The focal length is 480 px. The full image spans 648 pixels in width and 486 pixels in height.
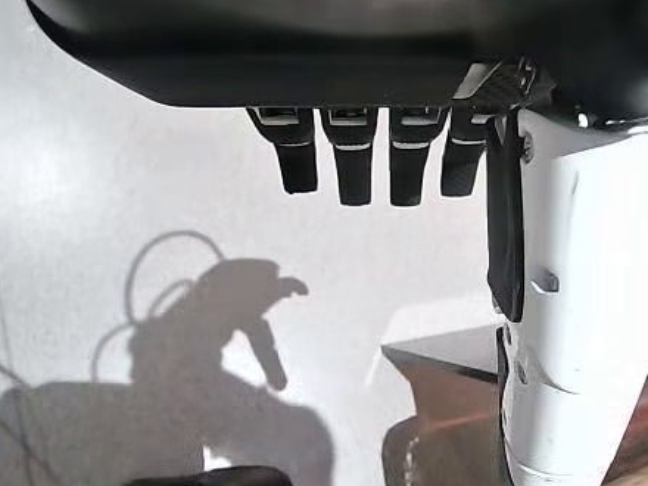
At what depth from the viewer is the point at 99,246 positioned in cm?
60.4

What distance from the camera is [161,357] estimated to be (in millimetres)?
582

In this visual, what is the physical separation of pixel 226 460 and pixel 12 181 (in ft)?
1.327

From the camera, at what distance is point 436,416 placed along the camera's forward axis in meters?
0.626

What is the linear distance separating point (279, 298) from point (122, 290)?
7.00 inches

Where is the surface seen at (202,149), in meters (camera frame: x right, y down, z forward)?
(-0.160, -0.126, 0.668)

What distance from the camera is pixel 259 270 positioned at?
63.5 centimetres

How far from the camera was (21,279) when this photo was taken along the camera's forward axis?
1.901 feet

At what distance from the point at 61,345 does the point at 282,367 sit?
0.239 meters

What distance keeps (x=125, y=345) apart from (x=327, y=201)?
1.001ft

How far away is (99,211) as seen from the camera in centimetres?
61.6

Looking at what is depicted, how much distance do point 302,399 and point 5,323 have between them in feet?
1.086

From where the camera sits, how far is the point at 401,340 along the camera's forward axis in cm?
64.9

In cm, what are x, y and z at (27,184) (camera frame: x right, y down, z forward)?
(-34.2, -6.9, 61.1)

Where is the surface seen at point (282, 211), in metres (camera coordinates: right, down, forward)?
(-0.056, -0.044, 0.667)

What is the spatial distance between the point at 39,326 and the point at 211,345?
0.179m

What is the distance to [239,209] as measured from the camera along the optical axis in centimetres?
65.4

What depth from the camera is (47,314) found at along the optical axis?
0.574 meters
